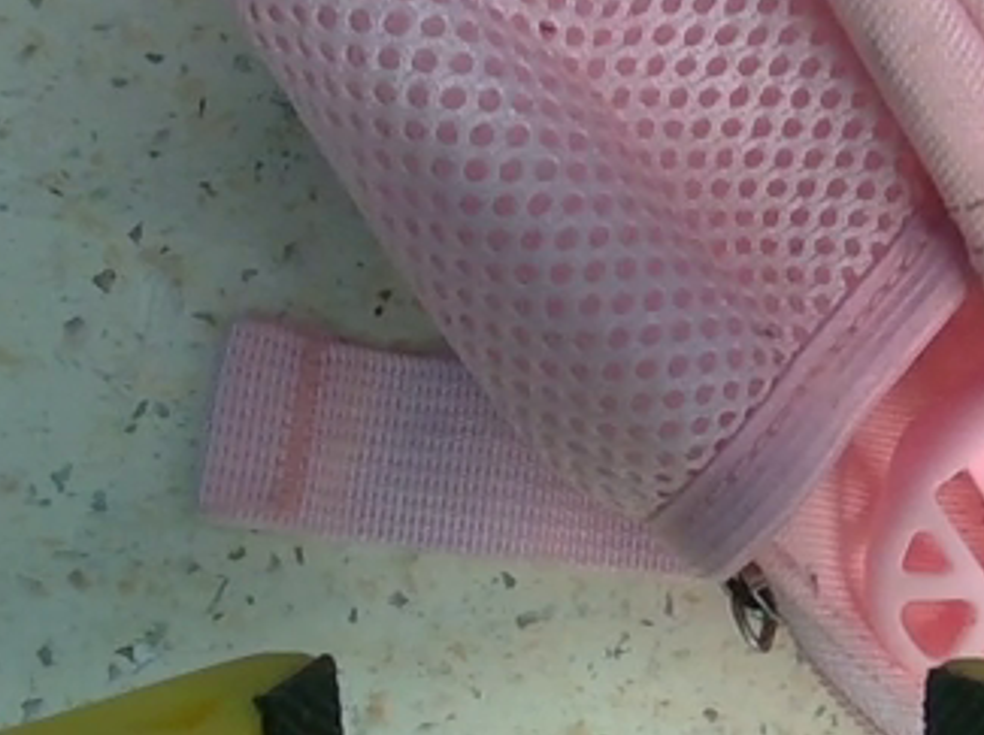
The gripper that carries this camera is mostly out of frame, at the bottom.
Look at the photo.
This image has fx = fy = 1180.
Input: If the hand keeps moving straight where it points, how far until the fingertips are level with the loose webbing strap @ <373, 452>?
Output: around 6.1 centimetres
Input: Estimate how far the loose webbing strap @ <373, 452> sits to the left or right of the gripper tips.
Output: 3.4 centimetres to the left
